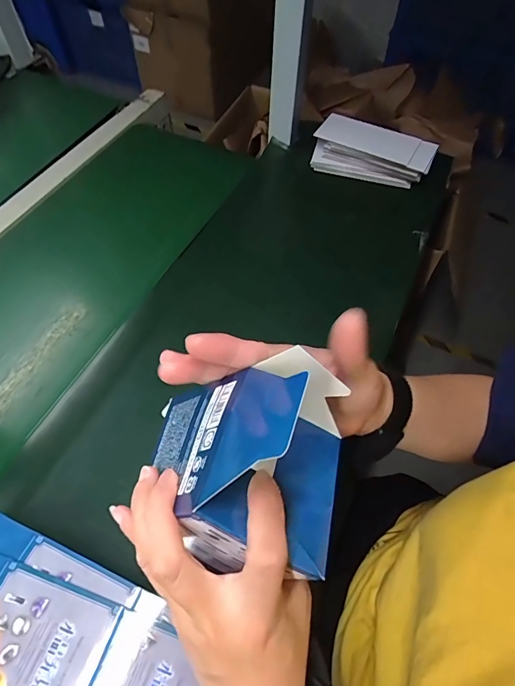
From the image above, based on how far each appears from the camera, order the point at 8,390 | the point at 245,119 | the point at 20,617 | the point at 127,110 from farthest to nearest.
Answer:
the point at 245,119, the point at 127,110, the point at 8,390, the point at 20,617

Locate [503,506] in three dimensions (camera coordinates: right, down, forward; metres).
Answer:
(0.144, 0.096, 0.234)

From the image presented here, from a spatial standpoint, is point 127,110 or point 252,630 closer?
point 252,630

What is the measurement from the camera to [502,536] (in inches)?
8.91

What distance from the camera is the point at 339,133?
0.623m

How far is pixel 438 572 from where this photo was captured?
24.6cm

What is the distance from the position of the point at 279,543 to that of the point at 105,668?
18.8cm

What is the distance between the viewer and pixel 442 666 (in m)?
0.216

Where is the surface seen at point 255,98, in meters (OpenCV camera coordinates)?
(-0.007, -0.732, 1.196)

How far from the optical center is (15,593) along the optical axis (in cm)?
28.2

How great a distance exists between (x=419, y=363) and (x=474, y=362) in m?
0.165

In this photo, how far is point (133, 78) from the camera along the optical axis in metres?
1.766

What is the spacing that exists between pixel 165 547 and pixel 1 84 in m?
0.903

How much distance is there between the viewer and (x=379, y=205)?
0.665 meters

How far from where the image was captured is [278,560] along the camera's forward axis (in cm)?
17.7

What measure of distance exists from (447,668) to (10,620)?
27.7 centimetres

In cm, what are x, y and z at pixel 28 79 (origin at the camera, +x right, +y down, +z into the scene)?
(-44.0, -50.8, 76.9)

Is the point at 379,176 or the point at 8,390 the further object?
the point at 379,176

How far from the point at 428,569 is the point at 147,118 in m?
0.772

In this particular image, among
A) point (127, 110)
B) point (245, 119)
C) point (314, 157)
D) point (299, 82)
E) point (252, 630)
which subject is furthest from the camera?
point (245, 119)

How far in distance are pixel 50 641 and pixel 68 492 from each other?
0.133m

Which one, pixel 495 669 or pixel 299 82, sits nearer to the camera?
pixel 495 669

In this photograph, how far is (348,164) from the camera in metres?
0.630
